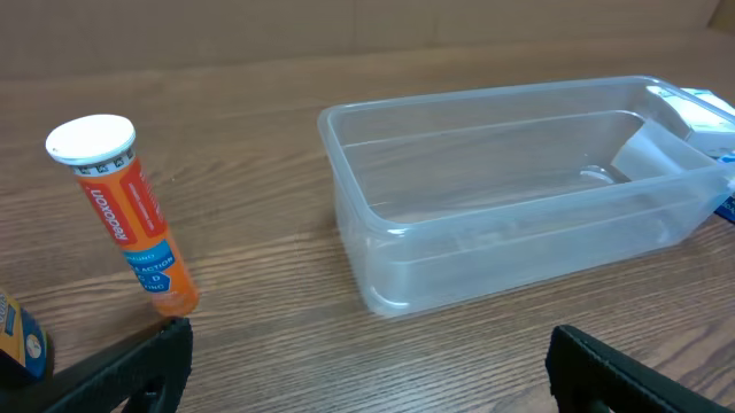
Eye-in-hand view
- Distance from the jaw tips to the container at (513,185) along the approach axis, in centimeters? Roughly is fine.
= 27
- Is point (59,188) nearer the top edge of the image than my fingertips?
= yes
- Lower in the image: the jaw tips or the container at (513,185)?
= the jaw tips
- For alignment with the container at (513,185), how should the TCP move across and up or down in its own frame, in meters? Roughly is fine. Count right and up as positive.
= (+0.14, -0.07)
